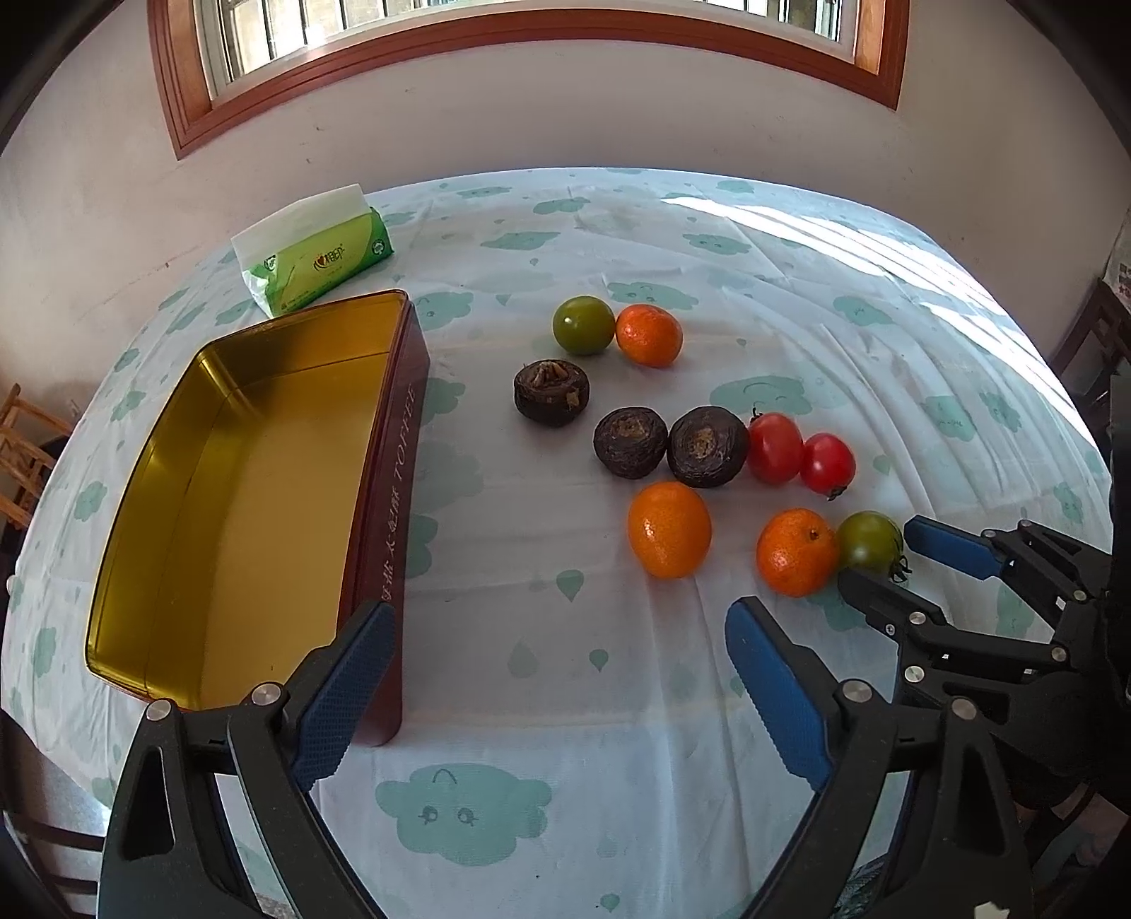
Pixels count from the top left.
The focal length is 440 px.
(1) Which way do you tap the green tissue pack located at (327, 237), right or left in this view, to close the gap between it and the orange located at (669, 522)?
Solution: right
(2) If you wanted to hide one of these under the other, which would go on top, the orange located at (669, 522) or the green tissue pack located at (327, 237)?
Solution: the green tissue pack
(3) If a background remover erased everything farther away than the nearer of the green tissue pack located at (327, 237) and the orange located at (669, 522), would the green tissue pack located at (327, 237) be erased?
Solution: yes
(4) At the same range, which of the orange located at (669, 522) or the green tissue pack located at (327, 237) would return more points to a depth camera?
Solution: the green tissue pack
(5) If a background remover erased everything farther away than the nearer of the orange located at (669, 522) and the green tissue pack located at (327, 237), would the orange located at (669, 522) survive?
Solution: yes
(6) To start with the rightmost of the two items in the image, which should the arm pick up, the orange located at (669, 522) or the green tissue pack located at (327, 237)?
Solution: the orange
